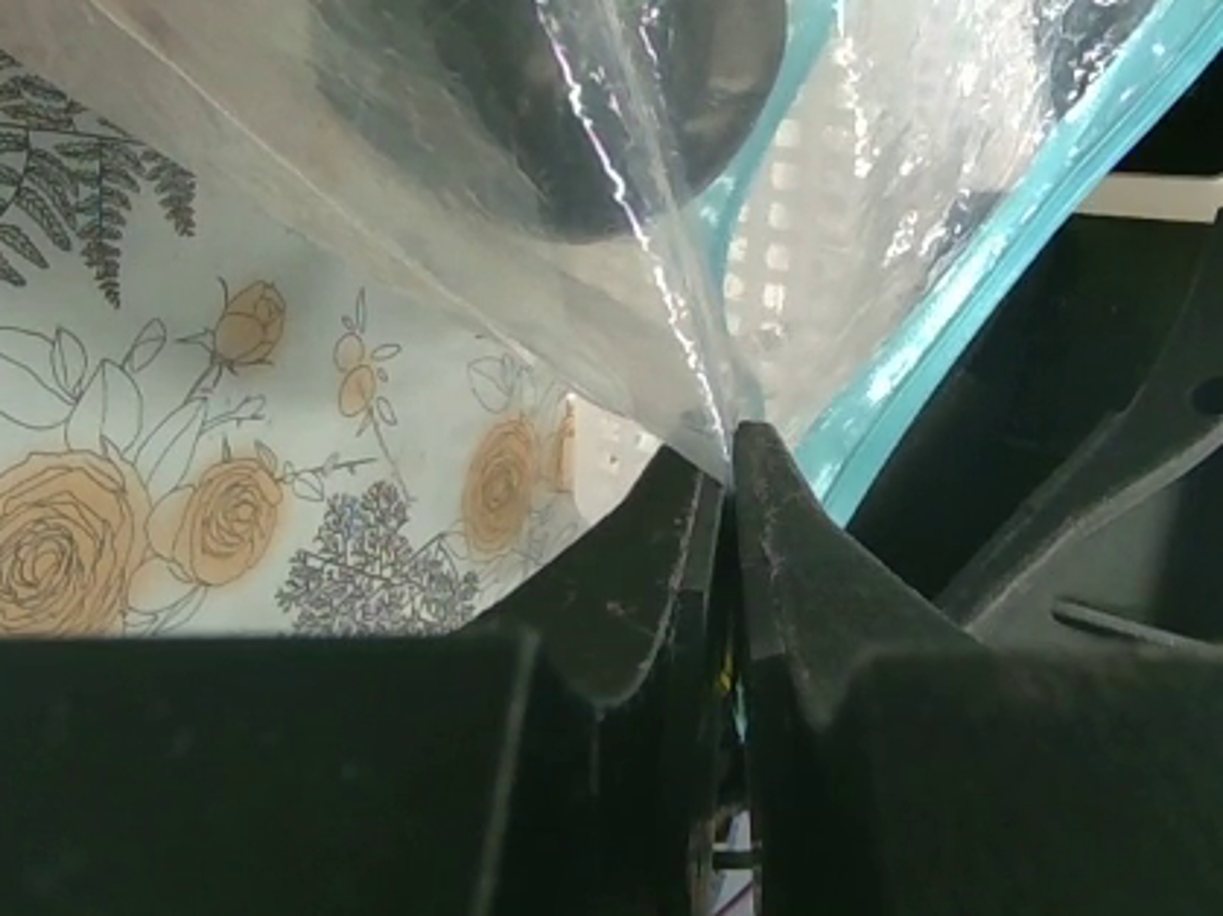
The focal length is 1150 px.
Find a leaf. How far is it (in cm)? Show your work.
Position in the image: (7, 360)
Edges: (14, 331), (14, 421)
Size in the image = 421 - 331 = 90 px
Actual size: about 1.5 cm
Depth = focal length * actual size / size in the image = 1150 * 1.5 / 90 = 19.2 cm
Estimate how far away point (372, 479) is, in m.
0.27
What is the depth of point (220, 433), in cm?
22.3
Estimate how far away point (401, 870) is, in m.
0.03
